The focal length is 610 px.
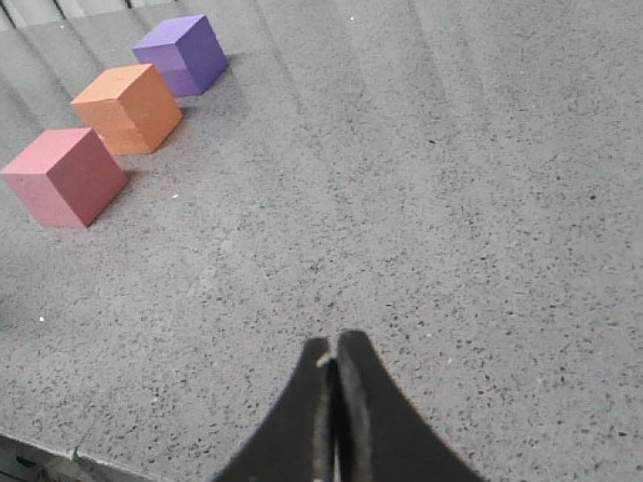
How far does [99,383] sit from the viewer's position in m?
0.377

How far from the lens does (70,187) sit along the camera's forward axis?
49.9 centimetres

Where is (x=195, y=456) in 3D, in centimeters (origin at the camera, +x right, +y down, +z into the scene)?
(-6.2, 10.6, 31.0)

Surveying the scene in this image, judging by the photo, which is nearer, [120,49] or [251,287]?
[251,287]

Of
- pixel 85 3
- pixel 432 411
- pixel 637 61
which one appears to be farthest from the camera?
pixel 85 3

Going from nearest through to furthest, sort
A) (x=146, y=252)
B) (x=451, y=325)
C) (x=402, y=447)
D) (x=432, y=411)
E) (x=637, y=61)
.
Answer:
1. (x=402, y=447)
2. (x=432, y=411)
3. (x=451, y=325)
4. (x=637, y=61)
5. (x=146, y=252)

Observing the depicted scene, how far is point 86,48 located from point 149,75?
46.7cm

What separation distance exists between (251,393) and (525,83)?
0.290 metres

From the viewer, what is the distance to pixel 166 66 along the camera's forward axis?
0.636 m

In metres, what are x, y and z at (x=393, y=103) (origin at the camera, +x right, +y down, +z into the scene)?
(0.058, -0.111, 0.487)

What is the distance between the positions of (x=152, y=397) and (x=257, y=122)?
0.280m

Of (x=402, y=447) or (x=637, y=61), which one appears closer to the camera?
(x=402, y=447)

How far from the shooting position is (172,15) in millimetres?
913

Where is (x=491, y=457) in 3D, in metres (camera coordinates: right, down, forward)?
(0.069, 0.088, 0.253)

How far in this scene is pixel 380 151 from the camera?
444mm

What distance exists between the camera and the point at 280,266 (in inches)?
15.48

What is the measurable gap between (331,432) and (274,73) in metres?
0.571

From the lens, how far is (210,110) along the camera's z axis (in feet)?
2.007

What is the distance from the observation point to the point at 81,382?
0.384 metres

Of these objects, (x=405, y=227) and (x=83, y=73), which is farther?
(x=83, y=73)

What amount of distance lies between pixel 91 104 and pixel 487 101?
1.161ft

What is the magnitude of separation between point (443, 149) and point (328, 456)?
0.360 metres

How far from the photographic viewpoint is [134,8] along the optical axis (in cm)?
101.1
